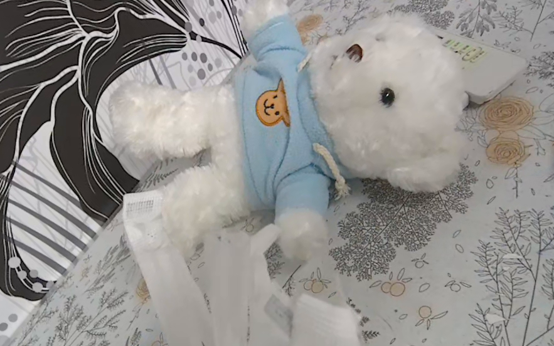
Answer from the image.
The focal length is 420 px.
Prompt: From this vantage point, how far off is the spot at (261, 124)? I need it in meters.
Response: 0.361 meters

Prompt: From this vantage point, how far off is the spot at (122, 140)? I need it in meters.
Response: 0.398 meters

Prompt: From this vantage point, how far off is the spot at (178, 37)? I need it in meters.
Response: 0.570 meters

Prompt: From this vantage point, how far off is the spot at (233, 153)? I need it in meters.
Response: 0.379 meters

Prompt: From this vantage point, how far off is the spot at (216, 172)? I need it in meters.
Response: 0.390 meters

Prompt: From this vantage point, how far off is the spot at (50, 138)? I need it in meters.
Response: 0.455 meters

